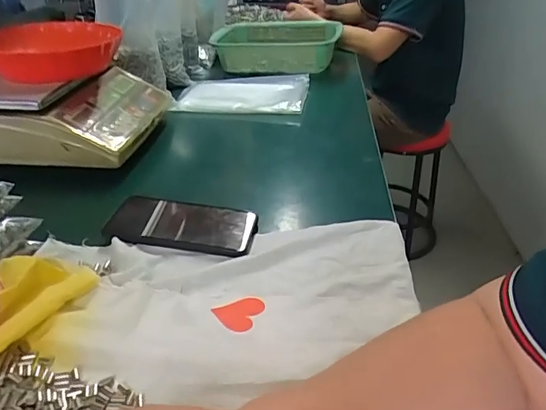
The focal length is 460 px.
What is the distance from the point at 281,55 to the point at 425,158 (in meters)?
0.746

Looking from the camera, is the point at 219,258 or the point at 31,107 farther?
the point at 31,107

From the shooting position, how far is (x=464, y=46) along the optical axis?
1366 mm

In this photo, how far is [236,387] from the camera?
350 mm

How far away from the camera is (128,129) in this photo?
673 millimetres

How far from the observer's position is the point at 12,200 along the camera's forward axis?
461mm

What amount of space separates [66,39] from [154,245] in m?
0.429

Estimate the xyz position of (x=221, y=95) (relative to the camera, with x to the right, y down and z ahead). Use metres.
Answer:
(-0.099, -0.208, 0.879)

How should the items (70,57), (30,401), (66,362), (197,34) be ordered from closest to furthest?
(30,401) < (66,362) < (70,57) < (197,34)

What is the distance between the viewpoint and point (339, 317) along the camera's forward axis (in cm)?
40.8

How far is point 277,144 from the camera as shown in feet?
2.486

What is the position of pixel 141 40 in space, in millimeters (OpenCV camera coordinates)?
(-251, -312, 874)

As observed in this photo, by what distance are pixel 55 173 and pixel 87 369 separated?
37.0 cm

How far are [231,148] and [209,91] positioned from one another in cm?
20.0

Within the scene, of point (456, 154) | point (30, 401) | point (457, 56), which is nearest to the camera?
point (30, 401)

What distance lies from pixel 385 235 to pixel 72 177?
439 millimetres

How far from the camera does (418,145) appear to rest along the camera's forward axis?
4.934ft

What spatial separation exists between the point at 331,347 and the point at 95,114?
48.8 cm

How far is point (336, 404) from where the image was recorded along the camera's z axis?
10.75 inches

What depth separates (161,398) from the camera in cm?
34.0

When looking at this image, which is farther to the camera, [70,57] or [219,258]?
[70,57]

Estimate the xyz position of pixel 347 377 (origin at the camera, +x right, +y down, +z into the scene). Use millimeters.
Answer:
(47, 109, 290)

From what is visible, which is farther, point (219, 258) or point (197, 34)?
point (197, 34)
